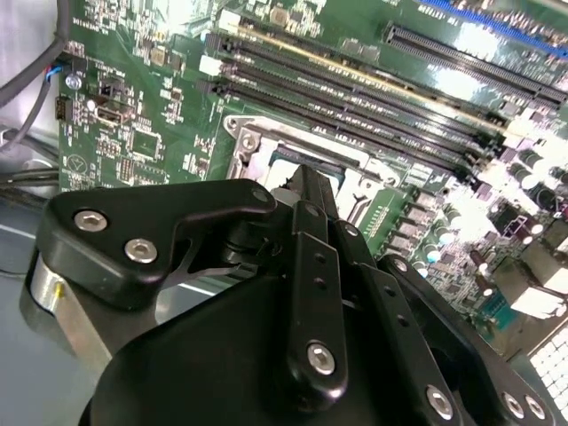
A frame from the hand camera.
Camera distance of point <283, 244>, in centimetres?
10.9

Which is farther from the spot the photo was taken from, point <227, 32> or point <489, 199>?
point <489, 199>

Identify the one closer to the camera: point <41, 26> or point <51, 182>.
point <41, 26>

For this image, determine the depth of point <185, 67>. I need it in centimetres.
18.0

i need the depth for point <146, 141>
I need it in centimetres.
20.3

